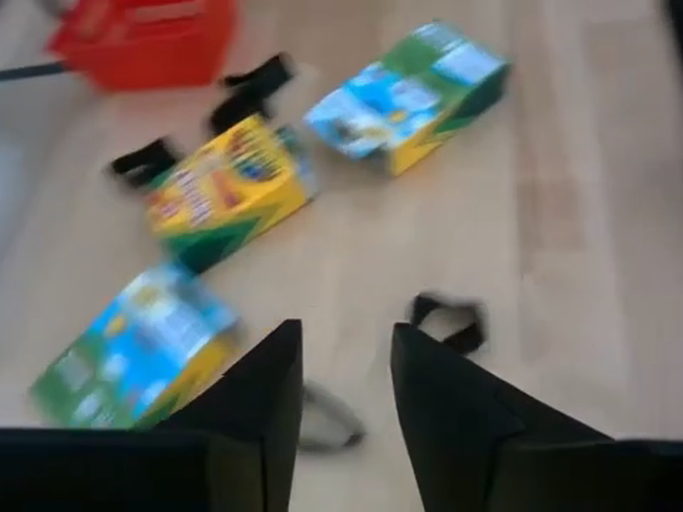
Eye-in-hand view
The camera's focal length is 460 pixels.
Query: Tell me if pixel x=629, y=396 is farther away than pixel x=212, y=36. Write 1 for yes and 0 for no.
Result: 0
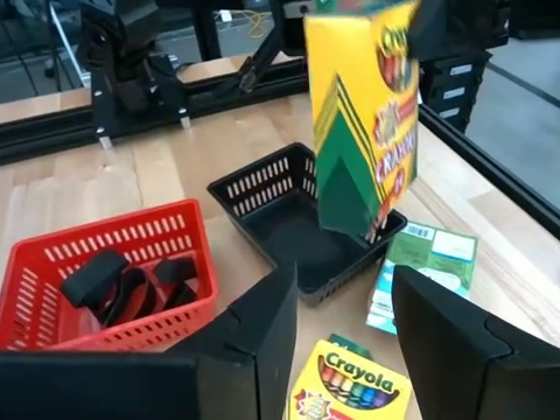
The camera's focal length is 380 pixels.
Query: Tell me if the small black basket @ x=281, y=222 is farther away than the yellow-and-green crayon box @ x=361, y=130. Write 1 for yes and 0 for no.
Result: 1
